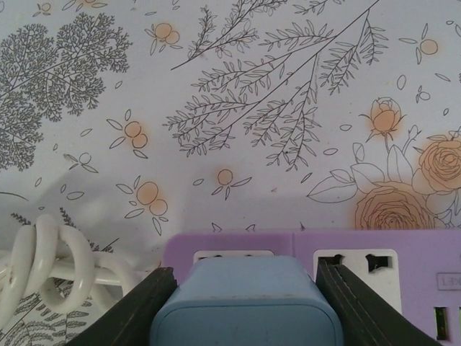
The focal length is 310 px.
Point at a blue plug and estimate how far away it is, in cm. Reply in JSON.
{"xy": [246, 303], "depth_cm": 6.8}
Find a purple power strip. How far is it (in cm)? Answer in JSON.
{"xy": [442, 268], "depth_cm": 12.2}
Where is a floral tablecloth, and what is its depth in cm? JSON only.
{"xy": [263, 107], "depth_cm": 16.9}
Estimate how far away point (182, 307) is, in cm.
6.8
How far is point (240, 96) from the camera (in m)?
0.171
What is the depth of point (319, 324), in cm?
6.8
